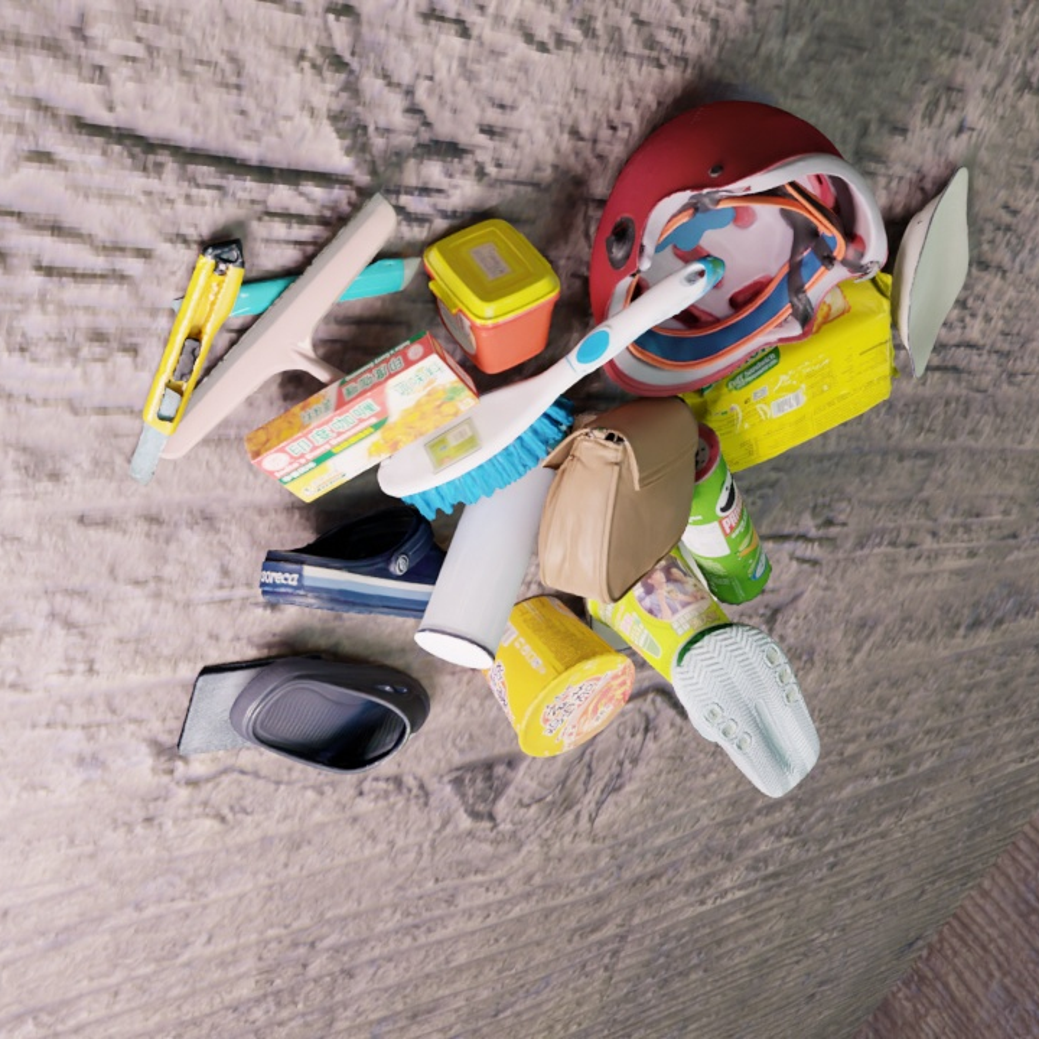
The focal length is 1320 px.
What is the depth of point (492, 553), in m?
1.048
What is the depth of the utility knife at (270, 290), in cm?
91.8
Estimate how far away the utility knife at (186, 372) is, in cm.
90.0
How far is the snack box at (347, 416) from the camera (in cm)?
95.6
